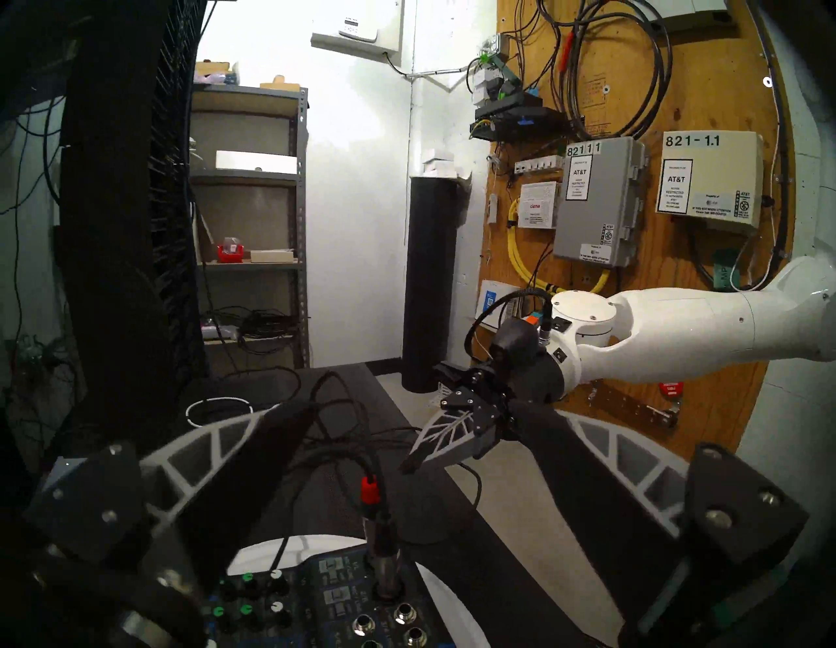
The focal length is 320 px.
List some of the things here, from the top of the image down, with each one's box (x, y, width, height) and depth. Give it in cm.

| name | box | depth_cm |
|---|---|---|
| white box | [308, 0, 97, 65] | 146.4 |
| white box | [473, 67, 29, 21] | 136.9 |
| gray metal shelf | [191, 85, 119, 282] | 131.0 |
| white box | [472, 86, 18, 21] | 140.2 |
| gray utility box | [553, 137, 96, 130] | 87.0 |
| white box | [422, 148, 32, 15] | 169.4 |
| white box | [215, 150, 83, 25] | 119.8 |
| white box | [423, 160, 34, 18] | 165.4 |
| black cylinder | [402, 177, 59, 216] | 169.0 |
| white box | [517, 181, 40, 48] | 120.4 |
| yellow cable | [507, 198, 103, 96] | 138.0 |
| white box | [250, 249, 46, 14] | 142.0 |
| white box | [475, 280, 45, 51] | 147.1 |
| black audio mixer | [202, 545, 253, 103] | 16.6 |

